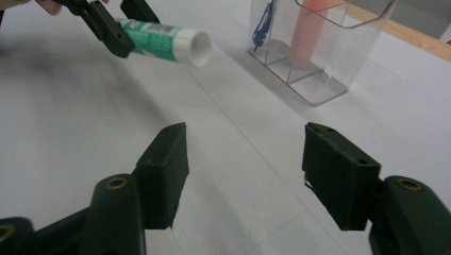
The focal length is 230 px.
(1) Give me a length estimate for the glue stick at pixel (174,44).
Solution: Roughly 65 millimetres.
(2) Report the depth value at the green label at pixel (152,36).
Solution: Roughly 164 millimetres.
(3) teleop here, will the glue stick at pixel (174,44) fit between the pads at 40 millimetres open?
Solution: Yes.
